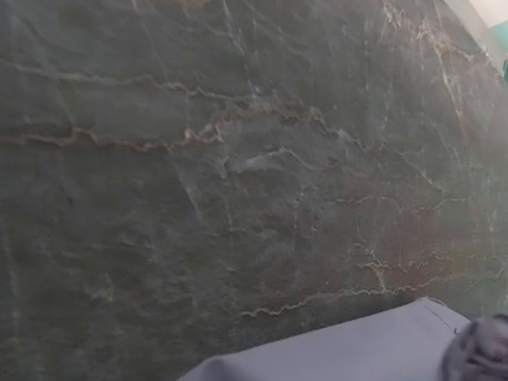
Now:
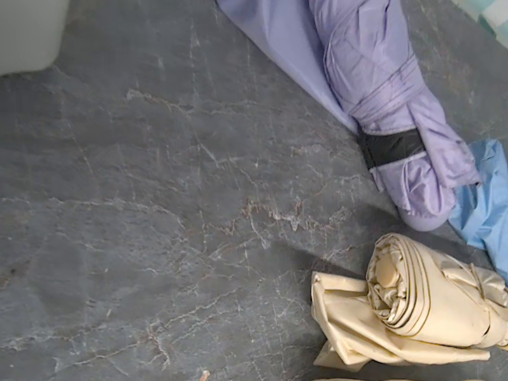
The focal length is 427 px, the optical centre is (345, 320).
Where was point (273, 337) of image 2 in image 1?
out of view
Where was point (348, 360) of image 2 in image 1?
out of view
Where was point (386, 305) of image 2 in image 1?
out of view
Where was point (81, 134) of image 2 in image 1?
out of view
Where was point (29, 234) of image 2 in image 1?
out of view
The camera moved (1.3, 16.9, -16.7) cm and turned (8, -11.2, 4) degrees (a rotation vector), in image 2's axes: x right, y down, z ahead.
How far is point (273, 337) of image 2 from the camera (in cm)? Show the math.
In image 1: out of view, so can't triangulate
Estimated depth: about 26.3 cm
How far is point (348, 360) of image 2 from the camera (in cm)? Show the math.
In image 1: out of view, so can't triangulate
Estimated depth: about 26.4 cm
